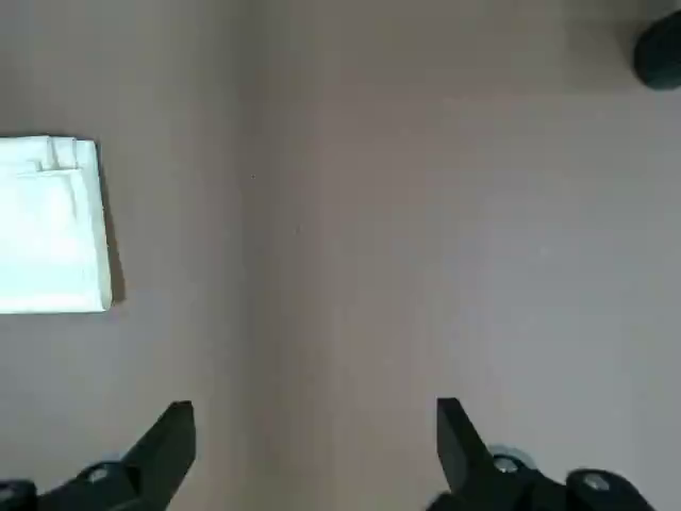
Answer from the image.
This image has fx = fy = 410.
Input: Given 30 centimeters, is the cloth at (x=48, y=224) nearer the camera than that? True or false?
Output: False.
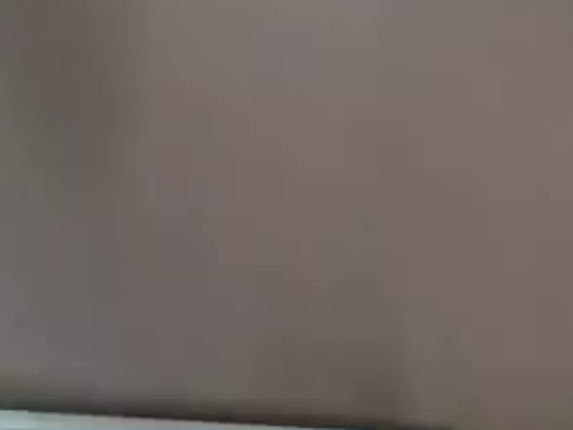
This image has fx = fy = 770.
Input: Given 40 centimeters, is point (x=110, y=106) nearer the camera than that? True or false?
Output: True.
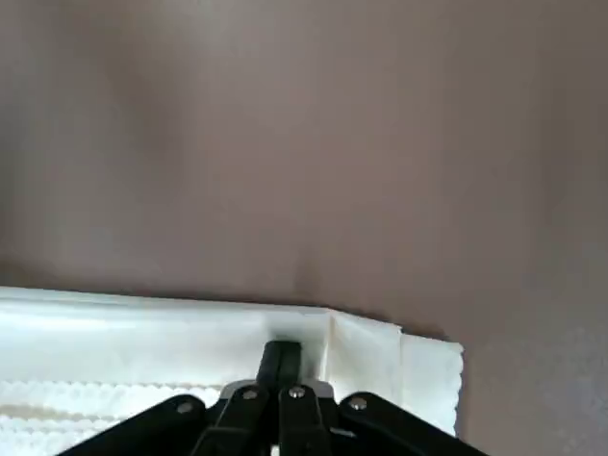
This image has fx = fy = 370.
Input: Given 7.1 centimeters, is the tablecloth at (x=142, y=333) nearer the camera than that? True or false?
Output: False.
